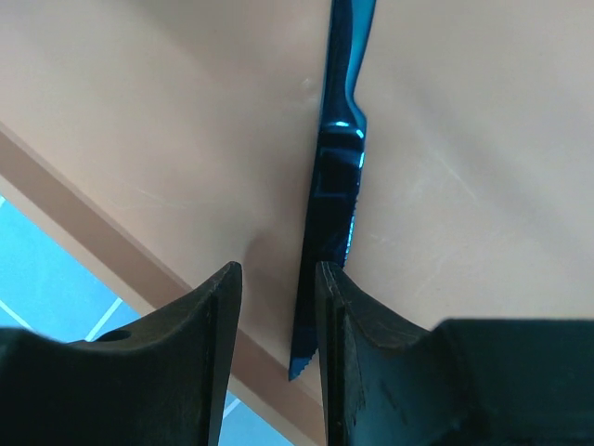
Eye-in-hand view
1. distance from camera to the point at (567, 89)? Use a full sentence.
Looking through the camera, the point at (567, 89) is about 13.5cm away.
2. Judging from the image, how far is the point at (517, 271) from the point at (567, 89)? Use a full sentence.
The estimated distance from the point at (567, 89) to the point at (517, 271) is 7.2cm.
3. The point at (190, 18) vs the point at (227, 293): is the first one nearer the camera? Return a boolean.
False
4. which of the point at (49, 258) and the point at (393, 50) does the camera see from farther away
Use a full sentence.
Out of the point at (49, 258) and the point at (393, 50), the one further from the camera is the point at (49, 258).
